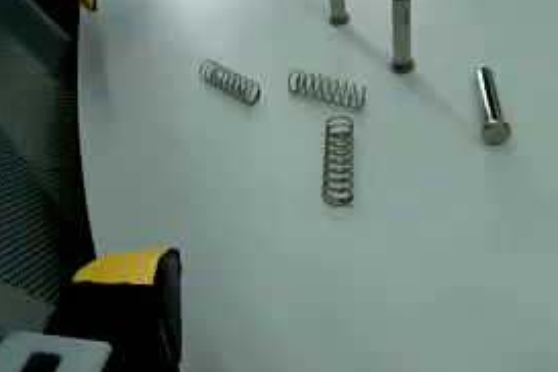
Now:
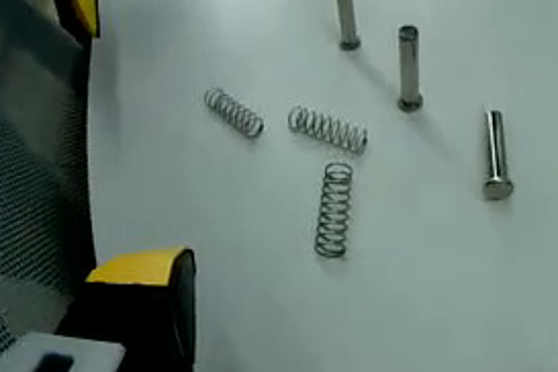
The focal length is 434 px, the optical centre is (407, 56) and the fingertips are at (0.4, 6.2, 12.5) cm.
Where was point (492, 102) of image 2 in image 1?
[482, 60]
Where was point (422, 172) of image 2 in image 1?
[419, 124]
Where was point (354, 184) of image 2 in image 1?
[356, 137]
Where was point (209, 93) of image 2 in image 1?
[204, 65]
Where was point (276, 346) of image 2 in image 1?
[287, 300]
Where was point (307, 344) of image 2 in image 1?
[319, 294]
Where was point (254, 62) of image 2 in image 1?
[247, 37]
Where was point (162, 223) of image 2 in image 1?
[159, 194]
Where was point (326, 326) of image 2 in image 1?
[336, 273]
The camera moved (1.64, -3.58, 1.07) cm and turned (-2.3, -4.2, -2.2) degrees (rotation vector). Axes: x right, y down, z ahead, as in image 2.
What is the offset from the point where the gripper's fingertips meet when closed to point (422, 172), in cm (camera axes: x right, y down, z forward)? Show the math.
In image 1: (419, 124)
Lens distortion: small
Without the rotation = (419, 124) rotated by (2.3, 4.2, 2.2) degrees = (449, 108)
Disparity in y = 108 − 172 = -64 px
Pixels from centre = 108 − 56 = 52 px
Depth = (focal length × move down − pixels from centre × move ahead) ÷ disparity = (434 × (-3.58) − 52 × 1.07) ÷ (-64) = (-1553.72 − 55.64) ÷ (-64) = -1609.36 ÷ (-64) = 25.1 cm
Right of the camera ≈ 0.9 cm
Down from the camera ≈ 7.0 cm
Offset = (right, down, depth) − fingertips = (0.9, 7.0, 25.1) − (0.4, 6.2, 12.5) = (0.5, 0.8, 12.6) cm
Would closing now pinch that exact spot? no
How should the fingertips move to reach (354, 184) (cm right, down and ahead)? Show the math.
In image 1: (356, 137)
Lens distortion: small
Without the rotation = (356, 137) rotated by (2.3, 4.2, 2.2) degrees = (386, 117)
Disparity in y = 117 − 184 = -67 px
Pixels from centre = 117 − 56 = 61 px
Depth = (focal length × move down − pixels from centre × move ahead) ÷ disparity = (434 × (-3.58) − 61 × 1.07) ÷ (-67) = (-1553.72 − 65.27) ÷ (-67) = -1618.99 ÷ (-67) = 24.2 cm
Right of the camera ≈ -3.0 cm
Down from the camera ≈ 7.5 cm
Offset = (right, down, depth) − fingertips = (-3.0, 7.5, 24.2) − (0.4, 6.2, 12.5) = (-3.4, 1.3, 11.7) cm
Would closing now pinch that exact spot? no
